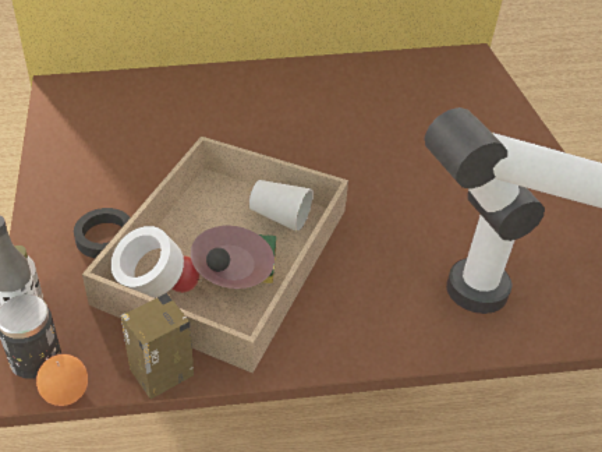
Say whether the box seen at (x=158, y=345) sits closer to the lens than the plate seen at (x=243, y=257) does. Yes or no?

yes

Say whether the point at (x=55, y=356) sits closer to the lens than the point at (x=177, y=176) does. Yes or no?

yes

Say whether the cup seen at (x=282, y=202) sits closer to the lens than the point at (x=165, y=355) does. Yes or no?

no

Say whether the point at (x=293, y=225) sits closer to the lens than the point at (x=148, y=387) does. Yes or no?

no

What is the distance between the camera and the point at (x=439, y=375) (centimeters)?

115.8

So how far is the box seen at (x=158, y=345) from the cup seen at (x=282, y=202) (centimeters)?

39.2

